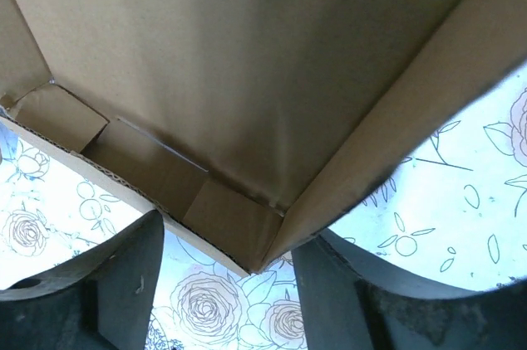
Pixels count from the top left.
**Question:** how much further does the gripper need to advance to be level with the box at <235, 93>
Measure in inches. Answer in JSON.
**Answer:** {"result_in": 0.3}

